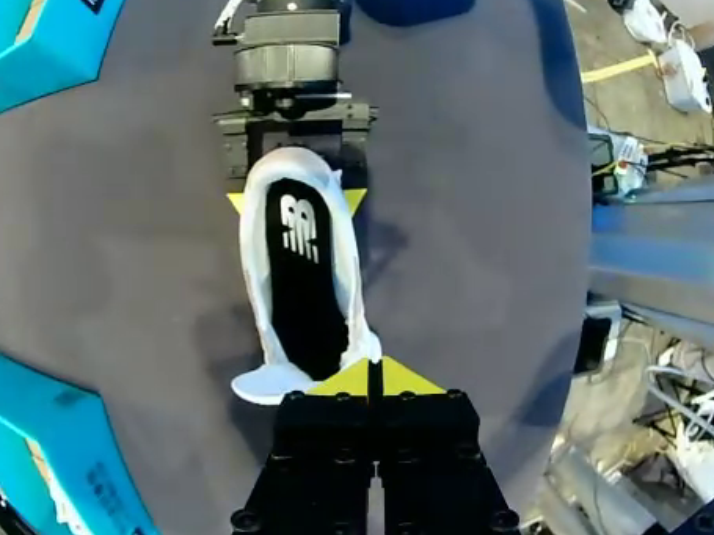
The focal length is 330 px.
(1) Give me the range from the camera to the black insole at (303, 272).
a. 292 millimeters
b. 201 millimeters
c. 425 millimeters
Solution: a.
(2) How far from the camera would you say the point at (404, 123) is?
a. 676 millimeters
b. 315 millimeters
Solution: b.
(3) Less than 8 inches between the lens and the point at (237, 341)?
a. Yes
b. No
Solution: b.
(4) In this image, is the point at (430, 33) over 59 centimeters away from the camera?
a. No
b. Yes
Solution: a.
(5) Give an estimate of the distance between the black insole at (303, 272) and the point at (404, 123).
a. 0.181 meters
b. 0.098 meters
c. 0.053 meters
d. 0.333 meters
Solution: a.
